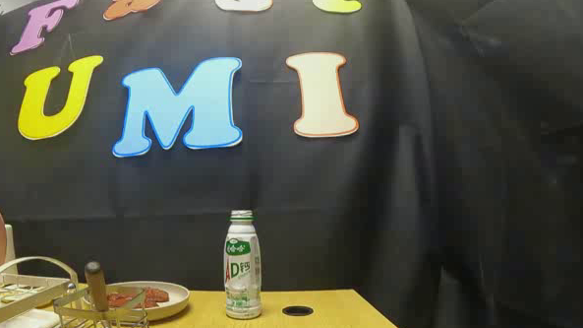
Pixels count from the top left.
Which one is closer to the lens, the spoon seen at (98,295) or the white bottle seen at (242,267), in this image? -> The closer one is the spoon.
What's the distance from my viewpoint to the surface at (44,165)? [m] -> 0.725 m.
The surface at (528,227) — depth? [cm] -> Maybe 52.3 cm.
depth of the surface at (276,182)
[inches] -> Depth: 30.3 in.
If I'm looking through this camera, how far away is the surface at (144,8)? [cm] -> About 90.7 cm.
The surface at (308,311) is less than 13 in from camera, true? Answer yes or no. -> no
